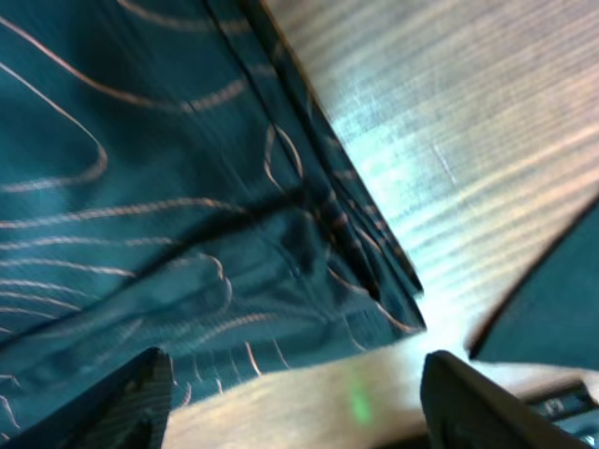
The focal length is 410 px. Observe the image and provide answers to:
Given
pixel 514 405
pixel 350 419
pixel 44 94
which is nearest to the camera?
pixel 514 405

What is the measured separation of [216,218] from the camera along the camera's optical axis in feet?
0.454

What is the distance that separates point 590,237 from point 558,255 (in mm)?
14

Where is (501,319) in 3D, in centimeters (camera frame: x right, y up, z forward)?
(9.7, -4.6, 19.5)

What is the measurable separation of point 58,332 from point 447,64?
17.5 cm

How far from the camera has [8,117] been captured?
0.107 metres

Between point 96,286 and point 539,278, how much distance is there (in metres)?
0.185

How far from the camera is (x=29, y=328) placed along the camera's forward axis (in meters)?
0.163

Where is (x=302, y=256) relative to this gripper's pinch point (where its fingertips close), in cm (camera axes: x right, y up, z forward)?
(0.2, 2.3, 5.5)

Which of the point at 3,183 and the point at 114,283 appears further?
the point at 114,283

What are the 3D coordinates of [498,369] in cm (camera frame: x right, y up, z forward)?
(11.7, -8.5, 23.7)

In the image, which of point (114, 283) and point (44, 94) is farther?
point (114, 283)

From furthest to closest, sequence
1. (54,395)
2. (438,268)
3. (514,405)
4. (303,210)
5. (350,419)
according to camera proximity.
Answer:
(350,419), (54,395), (438,268), (303,210), (514,405)

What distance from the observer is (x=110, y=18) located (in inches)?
3.75

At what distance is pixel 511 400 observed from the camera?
6.7cm

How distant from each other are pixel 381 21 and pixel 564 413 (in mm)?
271

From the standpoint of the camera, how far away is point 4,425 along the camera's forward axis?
0.206 metres

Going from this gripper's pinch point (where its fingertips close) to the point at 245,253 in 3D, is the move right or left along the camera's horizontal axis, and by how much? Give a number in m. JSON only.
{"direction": "left", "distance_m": 0.019}

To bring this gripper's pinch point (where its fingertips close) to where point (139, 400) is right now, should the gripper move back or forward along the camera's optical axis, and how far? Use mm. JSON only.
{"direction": "back", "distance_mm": 17}

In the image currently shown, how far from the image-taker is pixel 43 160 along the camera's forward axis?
0.116 m

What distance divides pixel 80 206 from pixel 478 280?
0.160 metres

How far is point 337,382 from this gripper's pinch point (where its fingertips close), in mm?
140

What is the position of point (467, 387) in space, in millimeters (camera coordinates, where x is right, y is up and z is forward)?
(30, -29, 73)

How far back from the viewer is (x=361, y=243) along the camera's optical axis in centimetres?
15.2

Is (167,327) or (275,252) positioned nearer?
(275,252)

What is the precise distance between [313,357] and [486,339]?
8.9 cm

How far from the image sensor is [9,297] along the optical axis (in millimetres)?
151
